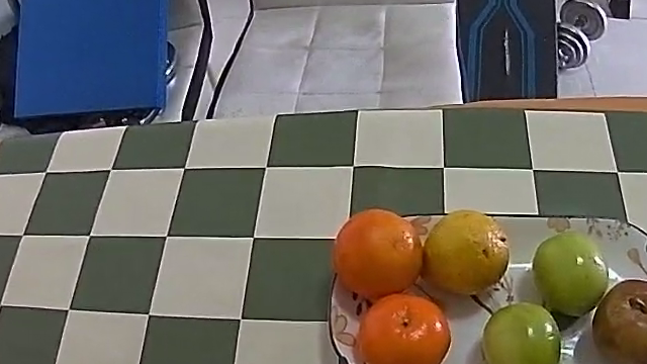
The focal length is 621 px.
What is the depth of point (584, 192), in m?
0.52
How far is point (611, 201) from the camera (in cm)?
51.5
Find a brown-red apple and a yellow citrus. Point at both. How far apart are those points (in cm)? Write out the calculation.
Brown-red apple: at (639, 324), depth ≈ 38.4 cm
Yellow citrus: at (467, 252), depth ≈ 41.7 cm
Gap in the image plane ≈ 12.1 cm
Depth gap = 41.7 - 38.4 = 3.3 cm
Distance = √(gap in the image plane² + depth gap²) = √(12.1² + 3.3²) = 12.5 cm
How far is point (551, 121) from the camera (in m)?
0.56
